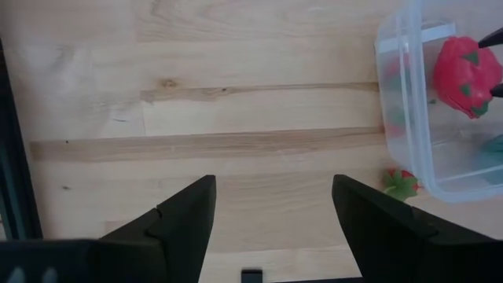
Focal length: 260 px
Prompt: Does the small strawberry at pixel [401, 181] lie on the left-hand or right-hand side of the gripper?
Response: Right, no doubt.

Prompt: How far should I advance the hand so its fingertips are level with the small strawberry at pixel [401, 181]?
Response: 13.7 cm or so.

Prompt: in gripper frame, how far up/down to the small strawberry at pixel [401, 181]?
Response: Go 7.0 cm down.

